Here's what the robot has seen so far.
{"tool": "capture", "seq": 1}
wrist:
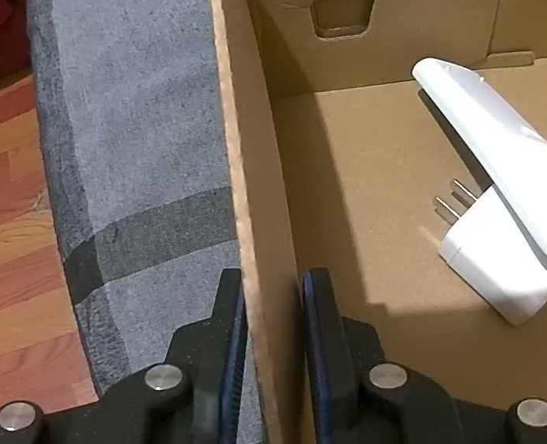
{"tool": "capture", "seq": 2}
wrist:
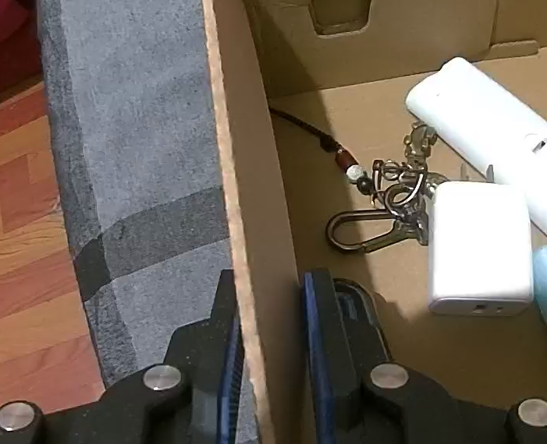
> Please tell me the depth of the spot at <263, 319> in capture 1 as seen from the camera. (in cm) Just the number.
9.1
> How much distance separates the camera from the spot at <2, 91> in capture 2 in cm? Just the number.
103.8
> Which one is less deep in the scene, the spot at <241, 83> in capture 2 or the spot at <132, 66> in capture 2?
spot at <241, 83> in capture 2
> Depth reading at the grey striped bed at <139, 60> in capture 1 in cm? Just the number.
26.9
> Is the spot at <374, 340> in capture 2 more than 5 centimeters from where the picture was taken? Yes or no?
Yes
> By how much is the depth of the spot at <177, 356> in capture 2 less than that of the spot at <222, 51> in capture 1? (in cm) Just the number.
3.2
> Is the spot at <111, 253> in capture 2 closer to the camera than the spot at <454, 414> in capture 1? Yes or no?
No
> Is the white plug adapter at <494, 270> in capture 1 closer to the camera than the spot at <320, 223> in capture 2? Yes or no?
Yes
